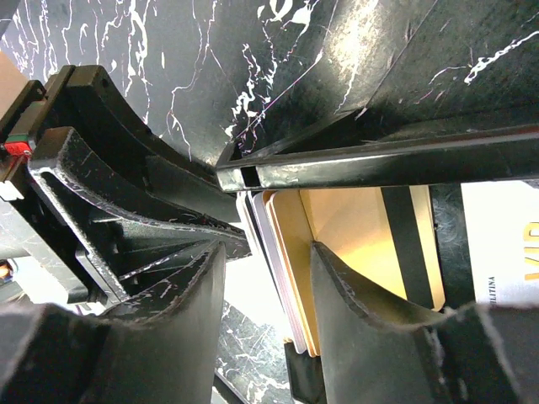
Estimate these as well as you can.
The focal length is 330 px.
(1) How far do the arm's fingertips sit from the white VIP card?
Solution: Approximately 100 millimetres.
